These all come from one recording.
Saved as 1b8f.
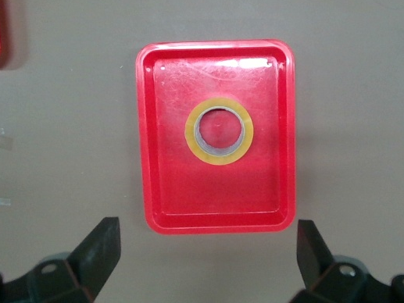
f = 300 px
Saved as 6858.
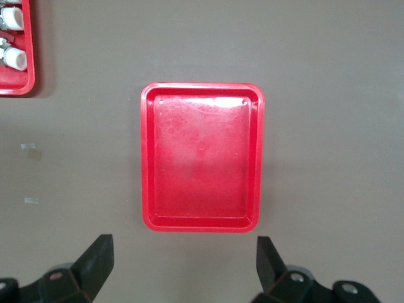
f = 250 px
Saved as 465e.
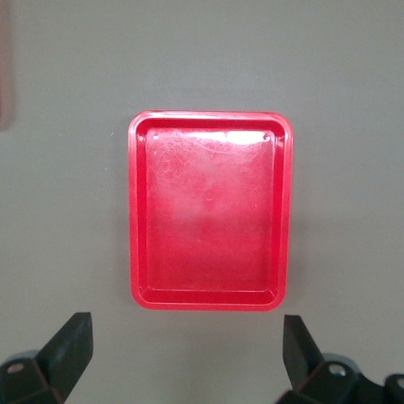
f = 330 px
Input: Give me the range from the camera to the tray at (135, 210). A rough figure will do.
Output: roughly 54 centimetres
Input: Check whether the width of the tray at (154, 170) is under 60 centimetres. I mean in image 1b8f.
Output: yes
